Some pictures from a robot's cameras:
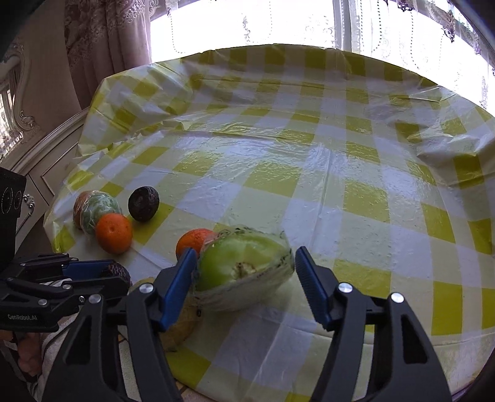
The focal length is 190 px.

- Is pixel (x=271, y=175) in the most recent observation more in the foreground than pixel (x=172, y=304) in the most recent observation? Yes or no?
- No
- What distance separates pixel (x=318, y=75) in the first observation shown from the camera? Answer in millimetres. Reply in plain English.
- Looks like 393 mm.
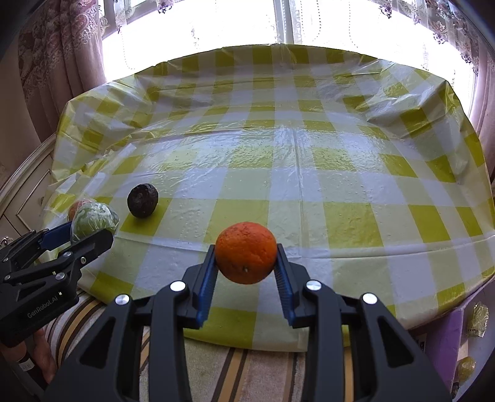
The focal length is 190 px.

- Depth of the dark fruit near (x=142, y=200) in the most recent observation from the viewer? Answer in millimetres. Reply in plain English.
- I'd say 189 mm.
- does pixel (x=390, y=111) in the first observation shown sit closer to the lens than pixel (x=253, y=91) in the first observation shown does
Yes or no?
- Yes
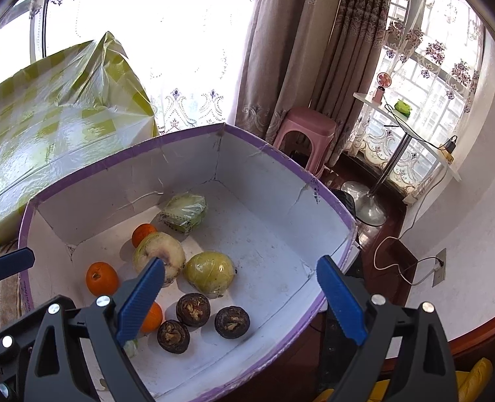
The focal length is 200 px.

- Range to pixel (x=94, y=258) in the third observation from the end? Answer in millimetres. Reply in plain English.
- Estimated at 159 mm.
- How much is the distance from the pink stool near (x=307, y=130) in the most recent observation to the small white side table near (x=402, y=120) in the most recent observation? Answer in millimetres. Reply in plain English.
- About 526 mm, straight-line.
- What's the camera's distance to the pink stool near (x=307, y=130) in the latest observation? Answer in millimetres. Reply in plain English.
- Roughly 995 mm.
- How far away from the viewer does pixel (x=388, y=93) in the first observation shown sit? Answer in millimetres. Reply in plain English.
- Depth: 309 mm.
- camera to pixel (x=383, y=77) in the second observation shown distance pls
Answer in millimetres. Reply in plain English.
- The depth is 315 mm.
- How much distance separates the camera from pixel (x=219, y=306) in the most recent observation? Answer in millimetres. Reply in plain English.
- 220 mm, roughly.
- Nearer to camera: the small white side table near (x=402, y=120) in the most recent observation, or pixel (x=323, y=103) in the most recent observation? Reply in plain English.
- Looks like the small white side table near (x=402, y=120) in the most recent observation.
